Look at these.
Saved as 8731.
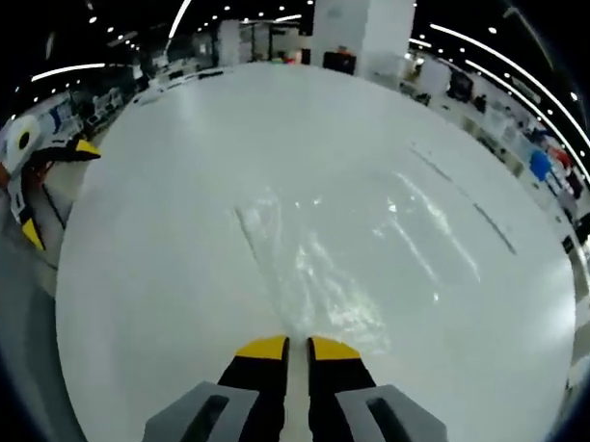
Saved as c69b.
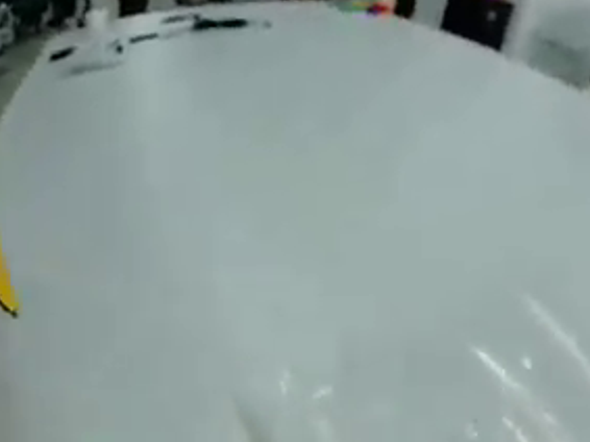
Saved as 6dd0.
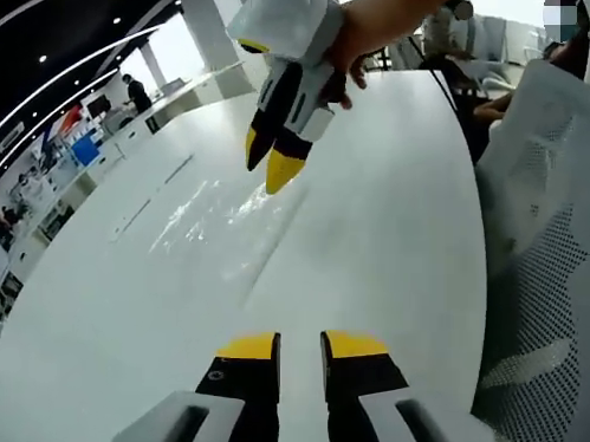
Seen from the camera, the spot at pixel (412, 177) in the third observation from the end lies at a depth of 0.249 m.
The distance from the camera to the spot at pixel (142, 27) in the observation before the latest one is 1.113 m.
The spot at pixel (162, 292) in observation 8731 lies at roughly 0.129 m from the camera.
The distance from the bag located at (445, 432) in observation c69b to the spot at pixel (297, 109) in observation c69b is 0.430 m.
